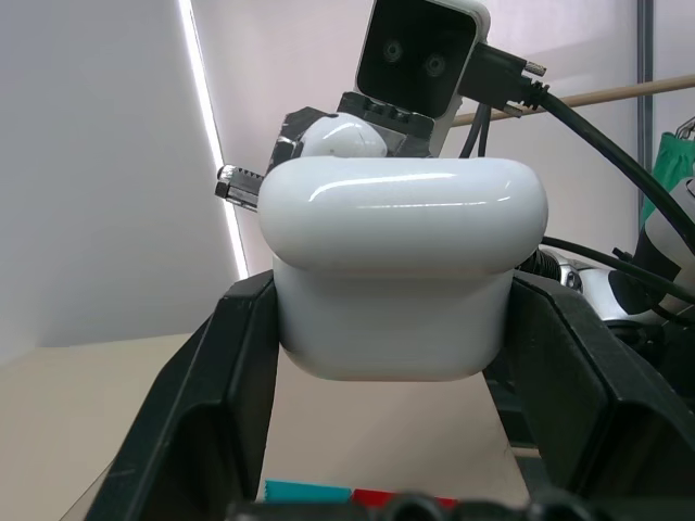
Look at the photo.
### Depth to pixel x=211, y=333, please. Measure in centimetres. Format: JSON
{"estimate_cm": 7.0}

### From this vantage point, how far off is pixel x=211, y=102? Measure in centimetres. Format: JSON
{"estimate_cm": 116.4}

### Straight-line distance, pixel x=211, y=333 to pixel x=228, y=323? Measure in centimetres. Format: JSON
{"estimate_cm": 0.3}

